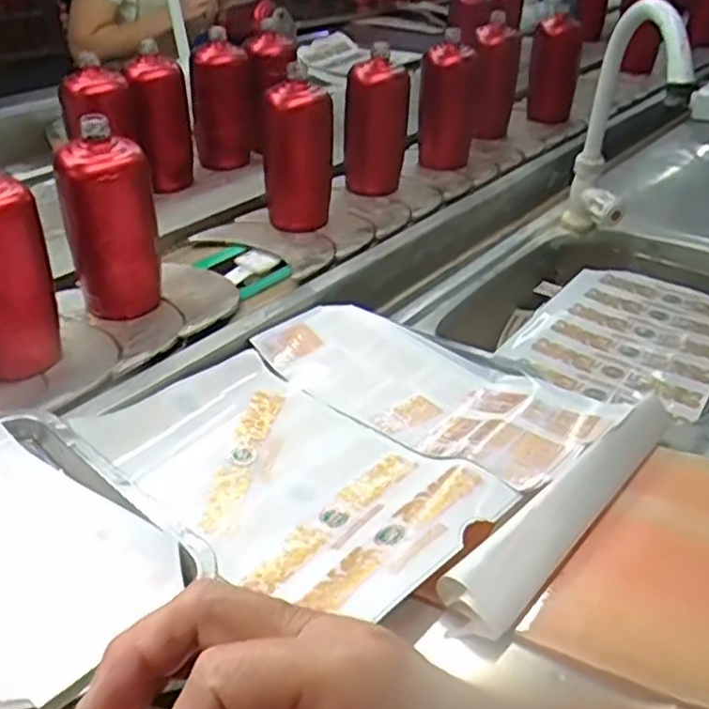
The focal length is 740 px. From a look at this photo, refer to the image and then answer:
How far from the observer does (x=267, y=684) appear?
193 mm

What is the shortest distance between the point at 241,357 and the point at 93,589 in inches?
12.11

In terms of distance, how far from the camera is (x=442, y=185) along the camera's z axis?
1.065 metres

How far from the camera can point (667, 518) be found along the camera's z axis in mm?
521

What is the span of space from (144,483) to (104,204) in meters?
0.270

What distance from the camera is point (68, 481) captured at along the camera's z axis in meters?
0.502

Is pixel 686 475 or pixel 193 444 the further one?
pixel 193 444

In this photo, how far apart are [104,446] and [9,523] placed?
0.112 metres

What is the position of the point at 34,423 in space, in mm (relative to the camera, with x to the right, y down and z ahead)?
(-233, 50, 540)

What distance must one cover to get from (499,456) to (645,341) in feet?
1.121

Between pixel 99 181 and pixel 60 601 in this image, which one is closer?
pixel 60 601

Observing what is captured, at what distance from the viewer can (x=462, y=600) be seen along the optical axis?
0.454 meters

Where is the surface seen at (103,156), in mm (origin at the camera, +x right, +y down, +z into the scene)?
(-230, -182, 681)

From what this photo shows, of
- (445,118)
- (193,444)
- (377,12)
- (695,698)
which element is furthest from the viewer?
(377,12)

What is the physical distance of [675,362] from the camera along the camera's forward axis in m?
0.773

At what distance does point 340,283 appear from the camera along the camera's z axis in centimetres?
80.8

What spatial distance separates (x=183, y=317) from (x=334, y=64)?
4.569ft

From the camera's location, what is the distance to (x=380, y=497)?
54.4 cm

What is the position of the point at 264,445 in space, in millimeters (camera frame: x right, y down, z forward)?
(-74, 75, 607)

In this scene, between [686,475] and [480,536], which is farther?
[686,475]

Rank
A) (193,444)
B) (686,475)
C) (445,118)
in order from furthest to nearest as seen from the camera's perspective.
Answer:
1. (445,118)
2. (193,444)
3. (686,475)

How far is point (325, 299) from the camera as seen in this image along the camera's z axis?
0.788m

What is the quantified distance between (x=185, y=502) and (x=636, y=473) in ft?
1.108
